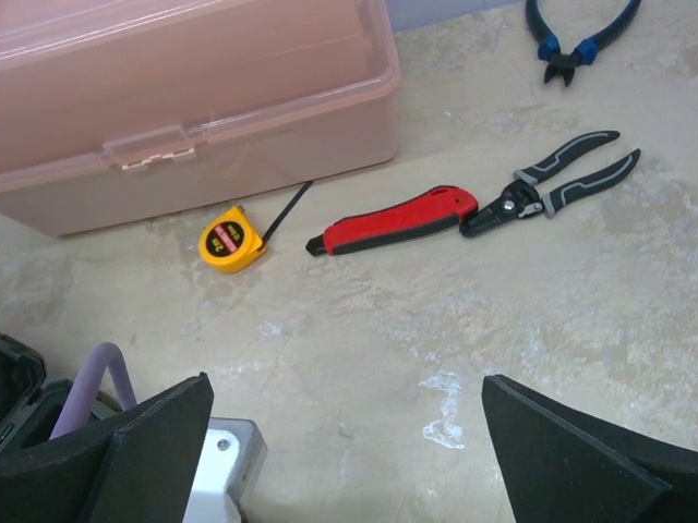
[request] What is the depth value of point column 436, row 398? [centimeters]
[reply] Estimated at 37 cm.
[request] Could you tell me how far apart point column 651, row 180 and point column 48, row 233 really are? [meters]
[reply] I'd say 0.61 m.
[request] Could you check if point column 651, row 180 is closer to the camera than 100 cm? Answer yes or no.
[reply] Yes.
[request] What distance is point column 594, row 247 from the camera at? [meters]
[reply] That's 0.40 m.
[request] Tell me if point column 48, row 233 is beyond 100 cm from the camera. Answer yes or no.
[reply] No.
